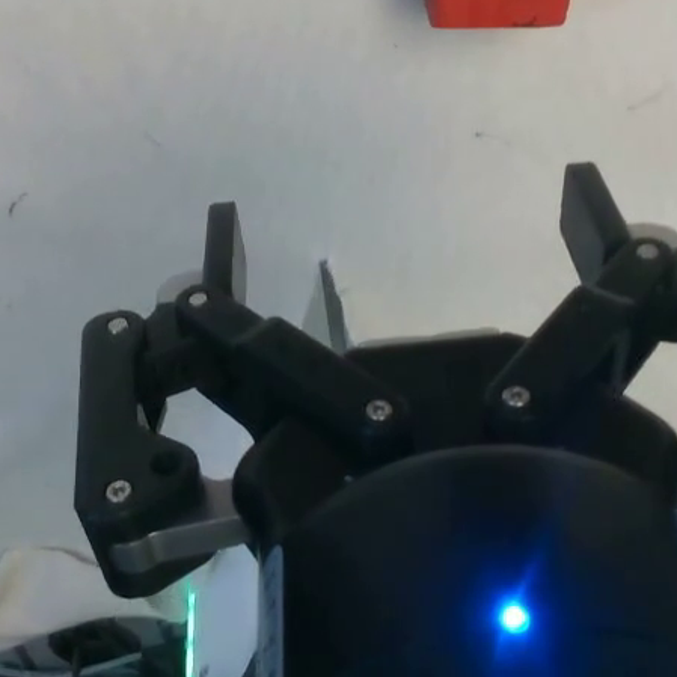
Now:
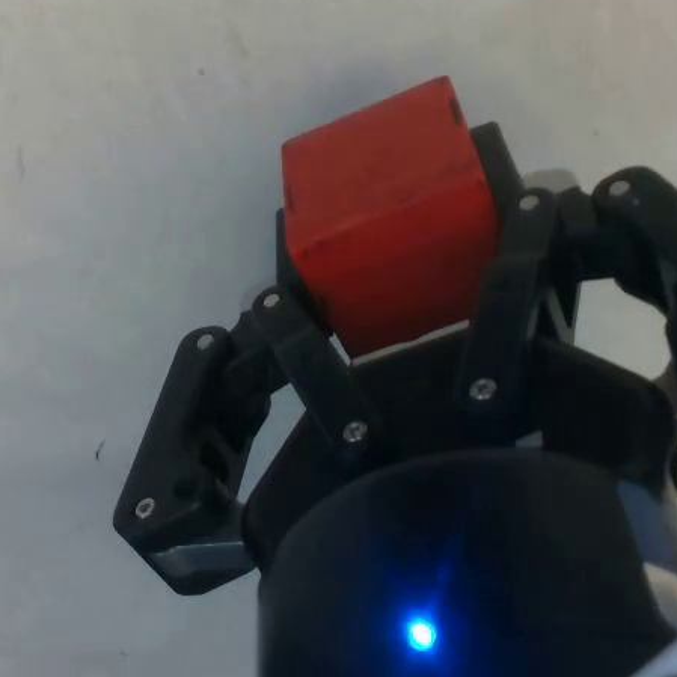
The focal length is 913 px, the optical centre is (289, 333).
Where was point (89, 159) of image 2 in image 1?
out of view
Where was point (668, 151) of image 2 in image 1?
[643, 18]
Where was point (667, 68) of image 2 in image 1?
out of view
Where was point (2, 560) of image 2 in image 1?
out of view
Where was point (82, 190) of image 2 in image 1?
out of view
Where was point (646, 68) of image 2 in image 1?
out of view
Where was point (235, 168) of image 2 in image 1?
out of view
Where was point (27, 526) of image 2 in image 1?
out of view
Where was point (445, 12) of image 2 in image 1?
out of view
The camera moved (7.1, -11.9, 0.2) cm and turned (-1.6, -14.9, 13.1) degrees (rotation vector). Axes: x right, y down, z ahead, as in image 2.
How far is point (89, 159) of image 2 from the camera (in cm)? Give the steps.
Same point in image 1: out of view, so can't triangulate
Depth by eye ≈ 35.0 cm
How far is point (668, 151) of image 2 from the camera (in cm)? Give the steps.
Same point in image 1: (643, 18)
Lens distortion: small
With the camera's turn undone = (643, 18) rotated by (1.6, 14.9, -13.1) degrees = (856, -171)
Shift in y = -171 − 151 = -322 px
Pixels from centre = -171 − 333 = -504 px
Depth = (focal length × move down − pixels from centre × move ahead) ÷ shift = (913 × (-11.9) − (-504) × 0.2) ÷ (-322) = (-10864.7 − (-100.8)) ÷ (-322) = -10763.9 ÷ (-322) = 33.4 cm
